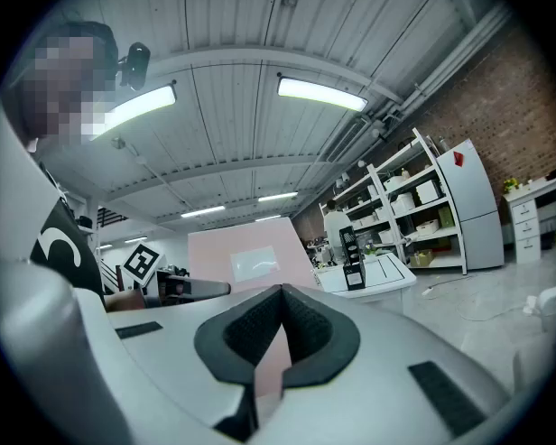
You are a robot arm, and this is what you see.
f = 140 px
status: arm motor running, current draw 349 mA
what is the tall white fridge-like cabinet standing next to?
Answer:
it's next to the white shelving unit, near the brick wall.
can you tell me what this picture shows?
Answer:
a wide fisheye view from a gripper in a workshop-like room with a pink panel, white shelves, a brick wall, ceiling lights and a person with a blurred face on the left.
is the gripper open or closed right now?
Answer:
it looks mostly closed, with the tips together
Which is at less depth: the surface at 370,182 or the surface at 355,128? Reply in plain English.
Answer:
The surface at 355,128, it seems.
Would you say the surface at 319,258 sits under 8 ft away from the camera? (Y/N)
Answer:
N
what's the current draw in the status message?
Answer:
the current draw is 349 mA.
What distance is the spot at 249,254 from the camera at (feet)? Reply in plain English.
Answer:
I'd say 0.9 ft.
